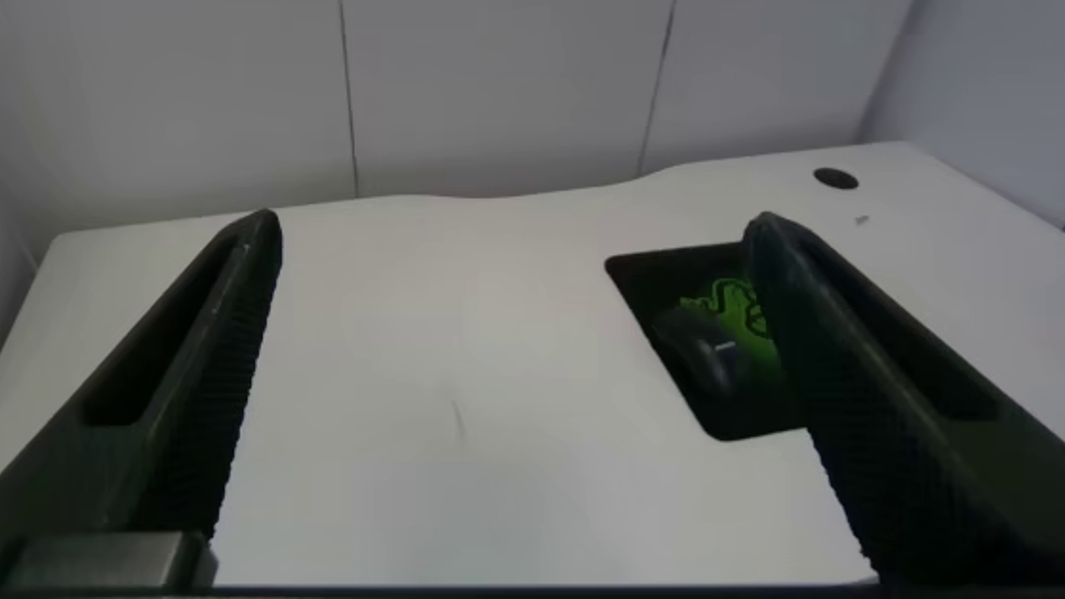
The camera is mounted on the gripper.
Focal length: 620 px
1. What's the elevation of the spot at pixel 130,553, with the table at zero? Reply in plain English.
The spot at pixel 130,553 is 35.3 centimetres above the table.
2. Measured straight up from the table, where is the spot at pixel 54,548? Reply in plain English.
Relative to the table, the height of the spot at pixel 54,548 is 35.3 centimetres.
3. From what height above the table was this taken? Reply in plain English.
The camera is 41.4 centimetres above the table.
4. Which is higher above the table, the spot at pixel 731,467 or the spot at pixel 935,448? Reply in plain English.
Of the spot at pixel 731,467 and the spot at pixel 935,448, the spot at pixel 935,448 is higher.
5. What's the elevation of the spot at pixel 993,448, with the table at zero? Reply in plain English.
The spot at pixel 993,448 is 35.4 centimetres above the table.
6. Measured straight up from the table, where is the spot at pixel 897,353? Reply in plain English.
The spot at pixel 897,353 is 35.2 centimetres above the table.
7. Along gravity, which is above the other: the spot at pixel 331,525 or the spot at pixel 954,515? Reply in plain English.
Of the spot at pixel 331,525 and the spot at pixel 954,515, the spot at pixel 954,515 is higher.
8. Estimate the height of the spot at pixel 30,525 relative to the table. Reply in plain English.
Measured up from the table, the spot at pixel 30,525 is at 35.2 centimetres.
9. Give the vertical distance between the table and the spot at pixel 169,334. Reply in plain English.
Relative to the table, the height of the spot at pixel 169,334 is 35.0 centimetres.
